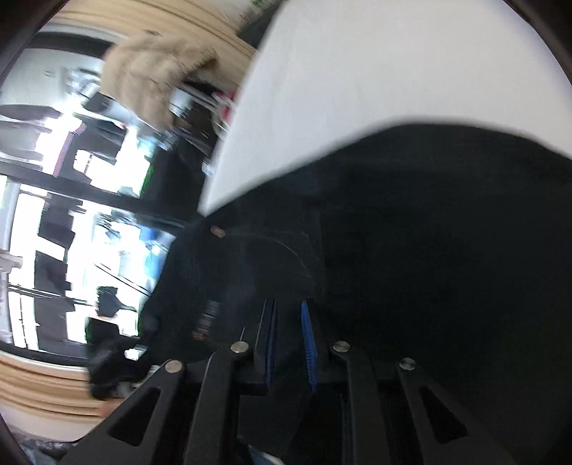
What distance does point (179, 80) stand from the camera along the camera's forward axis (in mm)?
767

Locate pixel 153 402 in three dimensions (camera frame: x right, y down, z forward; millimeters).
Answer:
(-42, 50, 47)

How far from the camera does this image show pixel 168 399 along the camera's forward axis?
46 mm

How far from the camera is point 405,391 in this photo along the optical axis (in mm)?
51

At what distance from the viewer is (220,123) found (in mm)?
1169

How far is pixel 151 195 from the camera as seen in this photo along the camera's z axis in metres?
1.073

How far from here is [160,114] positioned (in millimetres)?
806

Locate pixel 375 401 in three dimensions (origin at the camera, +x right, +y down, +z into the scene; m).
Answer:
(0.026, 0.044, 0.047)

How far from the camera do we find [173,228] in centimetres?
117.4

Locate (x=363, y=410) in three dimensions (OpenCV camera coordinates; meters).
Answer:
(0.021, 0.045, 0.045)

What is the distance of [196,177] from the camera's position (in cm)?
143.7

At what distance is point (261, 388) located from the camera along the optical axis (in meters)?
0.065
